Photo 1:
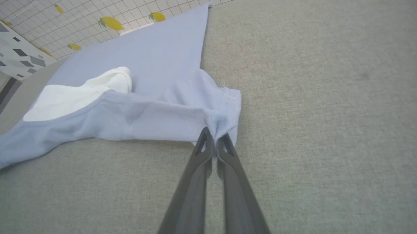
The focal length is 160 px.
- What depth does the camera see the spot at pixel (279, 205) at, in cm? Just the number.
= 13.8
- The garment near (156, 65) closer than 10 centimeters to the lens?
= No.
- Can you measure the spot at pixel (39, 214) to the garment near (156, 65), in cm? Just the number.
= 26.2
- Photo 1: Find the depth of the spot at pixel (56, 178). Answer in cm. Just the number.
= 21.1
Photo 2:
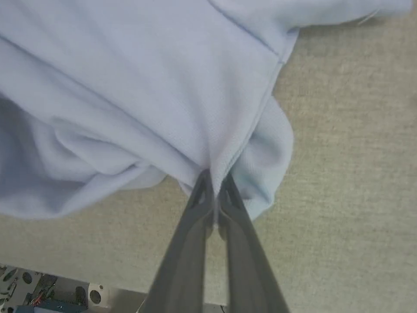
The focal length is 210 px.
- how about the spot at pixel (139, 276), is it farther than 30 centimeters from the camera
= No.
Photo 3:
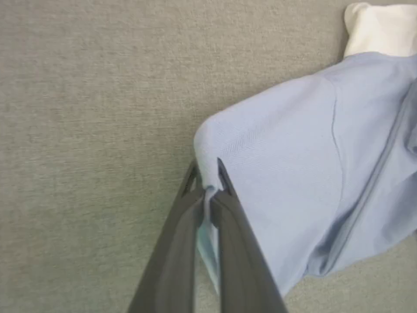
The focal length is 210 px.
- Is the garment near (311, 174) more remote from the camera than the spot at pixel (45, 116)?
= Yes.
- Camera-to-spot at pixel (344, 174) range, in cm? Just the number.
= 17.6
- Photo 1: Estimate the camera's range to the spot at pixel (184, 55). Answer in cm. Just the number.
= 25.0
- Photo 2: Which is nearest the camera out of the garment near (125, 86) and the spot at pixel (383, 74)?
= spot at pixel (383, 74)
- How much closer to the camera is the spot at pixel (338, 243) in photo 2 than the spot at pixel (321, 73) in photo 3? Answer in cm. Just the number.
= 6.4
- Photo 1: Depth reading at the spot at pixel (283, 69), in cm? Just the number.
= 18.9
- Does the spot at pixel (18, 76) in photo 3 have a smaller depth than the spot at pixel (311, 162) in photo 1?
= Yes.
